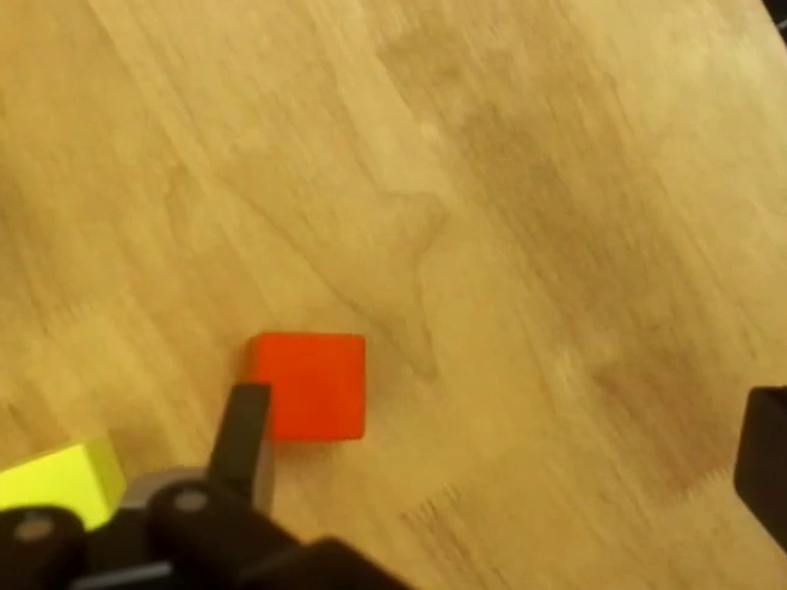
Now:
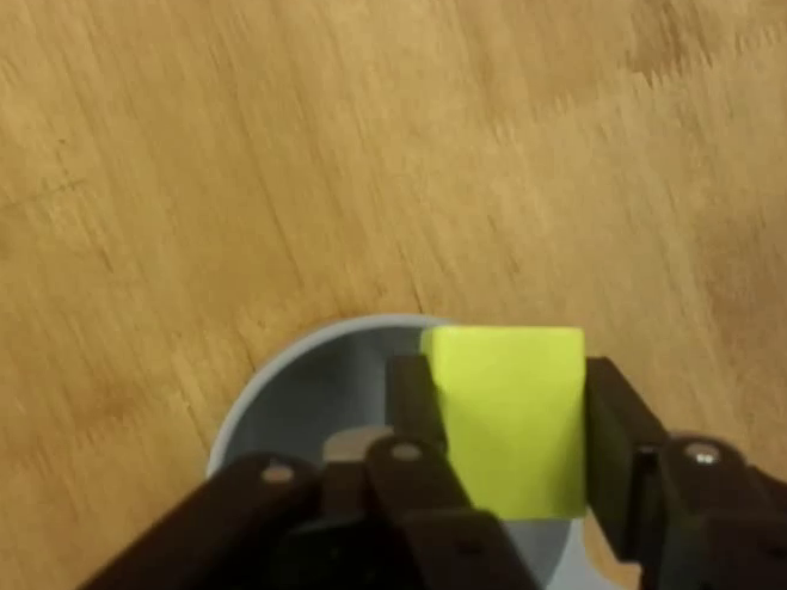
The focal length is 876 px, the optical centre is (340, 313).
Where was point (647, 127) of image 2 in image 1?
out of view
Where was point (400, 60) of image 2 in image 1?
out of view
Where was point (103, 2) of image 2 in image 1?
out of view
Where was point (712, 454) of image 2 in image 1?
on the gripper
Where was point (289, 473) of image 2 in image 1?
on the gripper
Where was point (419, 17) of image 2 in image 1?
out of view
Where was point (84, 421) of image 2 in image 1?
out of view
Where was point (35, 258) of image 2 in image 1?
out of view
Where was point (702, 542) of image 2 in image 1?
on the gripper
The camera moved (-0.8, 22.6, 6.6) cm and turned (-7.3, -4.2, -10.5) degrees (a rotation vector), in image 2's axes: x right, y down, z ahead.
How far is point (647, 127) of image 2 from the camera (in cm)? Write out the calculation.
In image 1: out of view, so can't triangulate
Depth ≈ 25.6 cm
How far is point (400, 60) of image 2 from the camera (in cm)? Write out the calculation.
In image 1: out of view, so can't triangulate
Depth ≈ 24.4 cm
